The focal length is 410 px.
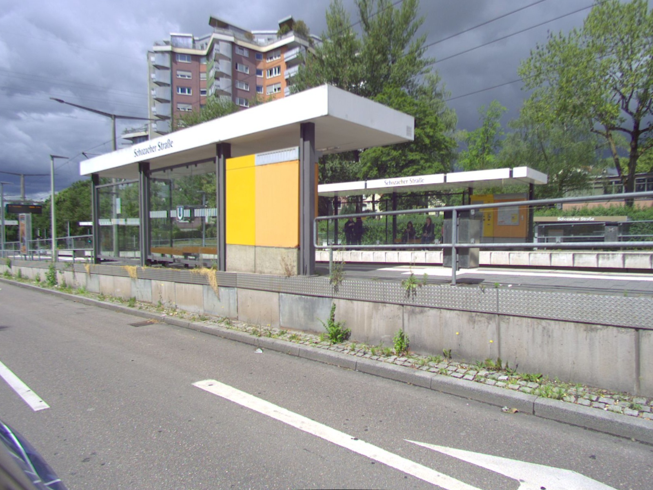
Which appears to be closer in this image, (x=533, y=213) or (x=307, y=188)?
(x=307, y=188)

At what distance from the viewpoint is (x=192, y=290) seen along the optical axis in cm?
861

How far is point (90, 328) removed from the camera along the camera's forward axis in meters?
7.97

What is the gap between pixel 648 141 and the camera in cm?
2384

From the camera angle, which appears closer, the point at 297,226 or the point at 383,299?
the point at 383,299

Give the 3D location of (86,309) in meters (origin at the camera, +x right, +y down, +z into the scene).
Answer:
(-6.00, 1.56, 10.43)

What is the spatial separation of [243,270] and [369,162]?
29.3 meters

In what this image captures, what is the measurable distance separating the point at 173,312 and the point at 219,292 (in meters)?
1.46

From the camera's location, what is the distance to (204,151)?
8771mm

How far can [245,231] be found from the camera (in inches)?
289

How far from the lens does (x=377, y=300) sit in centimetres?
528

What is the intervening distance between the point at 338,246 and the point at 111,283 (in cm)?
868

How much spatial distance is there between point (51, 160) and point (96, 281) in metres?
6.60

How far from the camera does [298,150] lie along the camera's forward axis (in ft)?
20.8

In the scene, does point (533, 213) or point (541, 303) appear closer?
point (541, 303)

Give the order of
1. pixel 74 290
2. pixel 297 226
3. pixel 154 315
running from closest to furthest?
pixel 297 226
pixel 154 315
pixel 74 290

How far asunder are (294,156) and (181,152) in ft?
12.4

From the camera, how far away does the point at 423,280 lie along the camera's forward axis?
4.84 m

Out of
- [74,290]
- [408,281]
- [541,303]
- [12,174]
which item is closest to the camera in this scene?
[541,303]

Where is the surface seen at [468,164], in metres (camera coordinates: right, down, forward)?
(21.05, -11.54, 59.37)

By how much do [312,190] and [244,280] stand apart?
2181 millimetres

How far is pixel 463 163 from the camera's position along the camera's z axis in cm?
6095

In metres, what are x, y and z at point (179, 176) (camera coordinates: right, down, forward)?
(-4.64, -2.11, 13.05)
